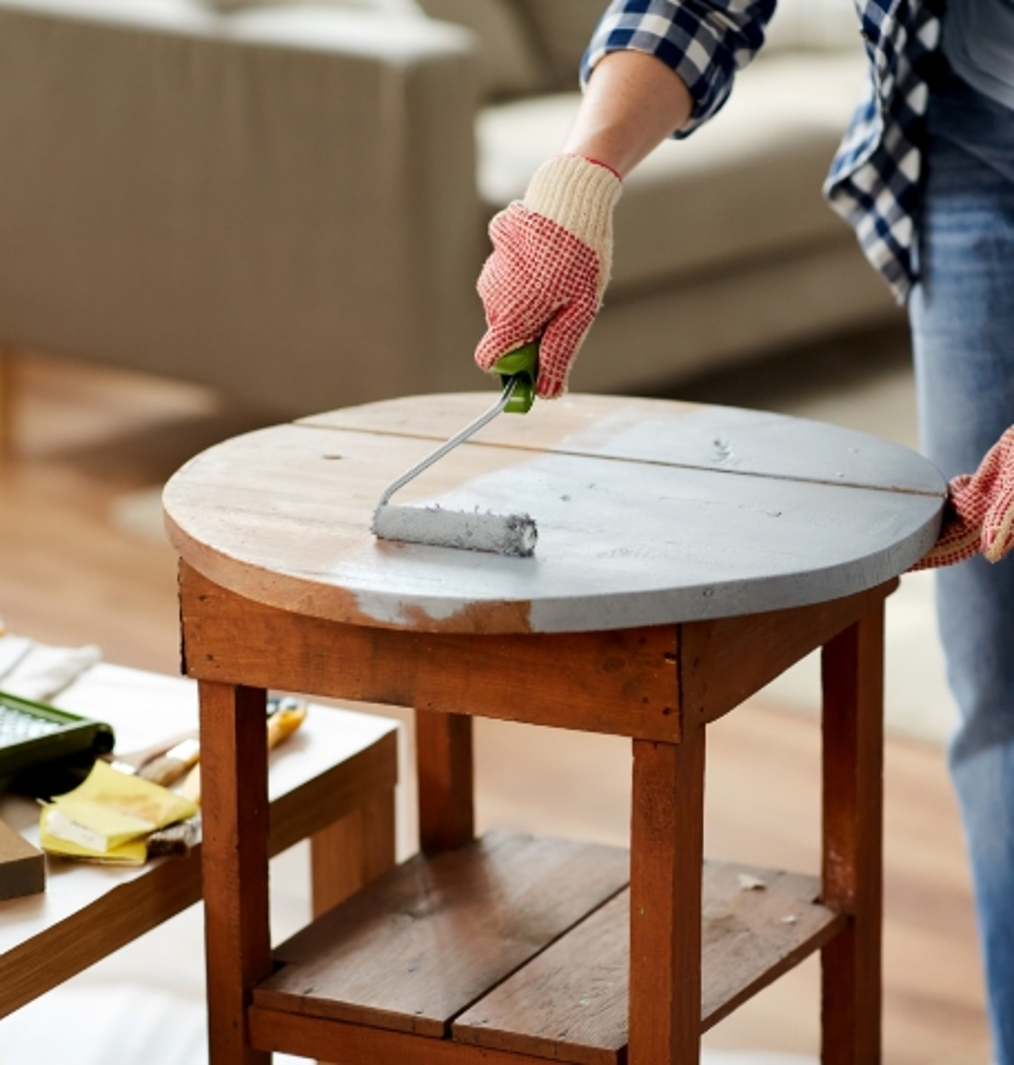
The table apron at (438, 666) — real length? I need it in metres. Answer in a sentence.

Judging from the image, the table apron at (438, 666) is about 0.32 metres long.

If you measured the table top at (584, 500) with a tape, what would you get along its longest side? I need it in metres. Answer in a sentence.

Measured along its longest side, the table top at (584, 500) is about 0.51 metres.

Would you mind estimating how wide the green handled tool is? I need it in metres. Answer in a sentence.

Measured across, the green handled tool comes to 0.09 metres.

